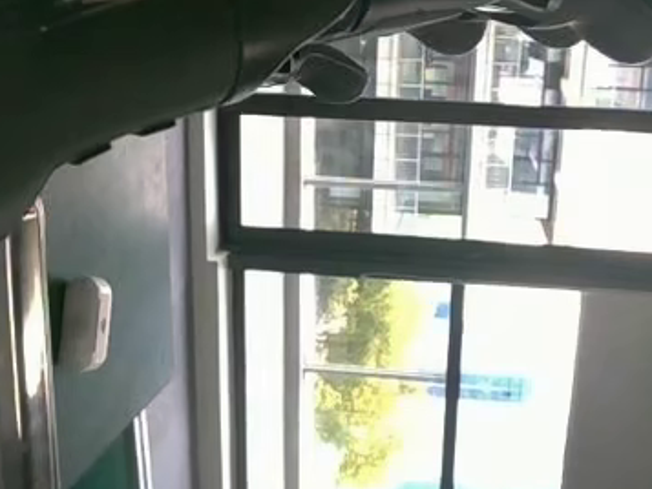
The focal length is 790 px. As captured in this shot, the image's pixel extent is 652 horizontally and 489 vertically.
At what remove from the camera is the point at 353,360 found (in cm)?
328.8

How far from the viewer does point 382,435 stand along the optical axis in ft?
10.930

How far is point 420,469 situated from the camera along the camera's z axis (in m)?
3.318

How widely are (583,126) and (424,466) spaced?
61.00 inches

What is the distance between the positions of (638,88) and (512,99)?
43.2 cm

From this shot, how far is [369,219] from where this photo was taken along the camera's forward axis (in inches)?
119.61

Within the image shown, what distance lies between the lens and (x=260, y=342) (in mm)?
3386

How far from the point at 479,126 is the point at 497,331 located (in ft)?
2.686

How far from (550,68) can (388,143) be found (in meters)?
0.647

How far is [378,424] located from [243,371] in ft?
2.015

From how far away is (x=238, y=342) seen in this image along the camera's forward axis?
3.359 metres

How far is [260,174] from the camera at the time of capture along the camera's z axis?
3.123 meters

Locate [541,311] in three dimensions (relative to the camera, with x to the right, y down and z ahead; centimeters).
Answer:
(83.9, 25.8, 302.1)

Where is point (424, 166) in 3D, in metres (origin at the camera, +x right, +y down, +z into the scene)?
(0.373, -0.289, 2.928)

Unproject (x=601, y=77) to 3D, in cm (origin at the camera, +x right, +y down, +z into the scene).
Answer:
(95.7, -57.8, 266.0)

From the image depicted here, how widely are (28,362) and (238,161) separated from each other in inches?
103.12

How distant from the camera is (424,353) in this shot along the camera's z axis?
319.5 centimetres

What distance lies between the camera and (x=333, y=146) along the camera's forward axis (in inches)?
118.60
